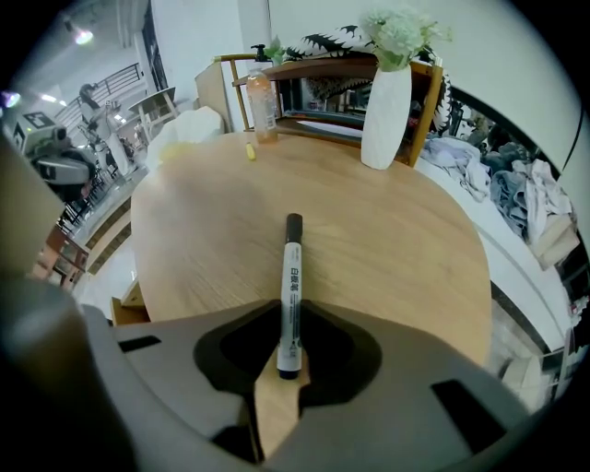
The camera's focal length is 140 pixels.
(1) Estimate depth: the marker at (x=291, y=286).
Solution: 11.2cm.
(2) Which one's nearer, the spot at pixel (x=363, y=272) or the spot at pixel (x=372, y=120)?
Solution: The spot at pixel (x=363, y=272).
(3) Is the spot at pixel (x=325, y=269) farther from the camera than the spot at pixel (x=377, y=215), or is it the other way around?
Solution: The spot at pixel (x=377, y=215).
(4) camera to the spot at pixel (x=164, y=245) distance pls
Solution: 16.4cm.
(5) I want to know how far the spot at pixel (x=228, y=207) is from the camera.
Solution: 19.9cm.
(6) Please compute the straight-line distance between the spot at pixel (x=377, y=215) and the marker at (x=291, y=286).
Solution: 14.5cm.
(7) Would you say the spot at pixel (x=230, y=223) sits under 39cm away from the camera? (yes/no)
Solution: Yes.
